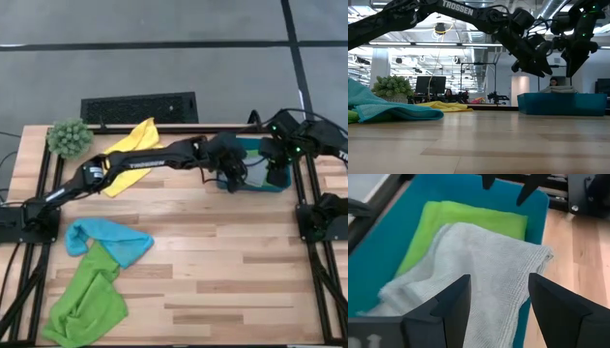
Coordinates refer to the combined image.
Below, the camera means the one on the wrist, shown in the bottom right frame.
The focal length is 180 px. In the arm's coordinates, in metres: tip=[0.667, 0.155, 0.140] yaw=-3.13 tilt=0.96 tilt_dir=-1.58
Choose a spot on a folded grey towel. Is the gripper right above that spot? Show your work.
Folded grey towel: pixel (486, 265)
Where the gripper would land: (491, 313)
Gap right in the picture ≈ -0.003 m
Gap up in the picture ≈ 0.053 m
Picture right, in the arm's axes = (cos(yaw), sin(yaw)) = (cos(-3.13), sin(-3.13)) = (-1.000, -0.012)
Picture up, in the arm's axes = (-sin(yaw), cos(yaw)) = (0.012, -1.000)
Move = gap right · picture right + gap up · picture up = -0.003 · (-1.000, -0.012) + 0.053 · (0.012, -1.000) = (0.004, -0.053) m
New position = tip + move = (0.667, 0.155) + (0.004, -0.053) = (0.671, 0.102) m
Distance to move = √(0.004² + (-0.053)²) = 0.053 m
Lined up (within 0.02 m)? 0.053 ≥ 0.02, so no
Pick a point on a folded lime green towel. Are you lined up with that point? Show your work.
Folded lime green towel: pixel (469, 215)
Where the gripper would land: (491, 313)
Gap right in the picture ≈ -0.027 m
Gap up in the picture ≈ 0.157 m
Picture right, in the arm's axes = (cos(yaw), sin(yaw)) = (cos(-3.13), sin(-3.13)) = (-1.000, -0.012)
Picture up, in the arm's axes = (-sin(yaw), cos(yaw)) = (0.012, -1.000)
Move = gap right · picture right + gap up · picture up = -0.027 · (-1.000, -0.012) + 0.157 · (0.012, -1.000) = (0.029, -0.157) m
New position = tip + move = (0.667, 0.155) + (0.029, -0.157) = (0.696, -0.002) m
Distance to move = √(0.029² + (-0.157)²) = 0.160 m
Lined up (within 0.02 m)? 0.160 ≥ 0.02, so no
